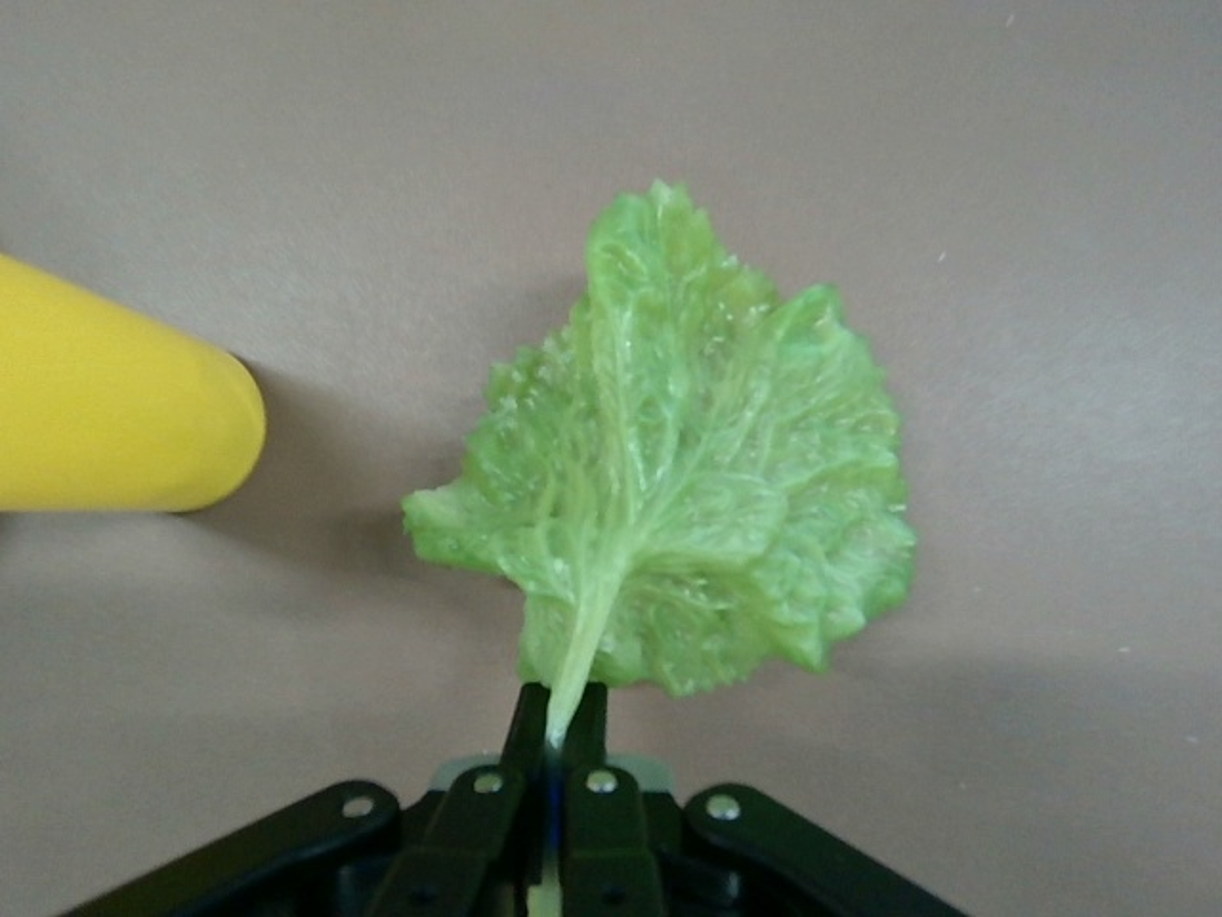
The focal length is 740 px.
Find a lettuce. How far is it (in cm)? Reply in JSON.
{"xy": [680, 478], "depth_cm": 15.4}
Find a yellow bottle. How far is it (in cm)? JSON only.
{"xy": [125, 411], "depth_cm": 14.7}
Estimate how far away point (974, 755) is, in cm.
19.9
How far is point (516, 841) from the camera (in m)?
0.113
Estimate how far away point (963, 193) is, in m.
0.209
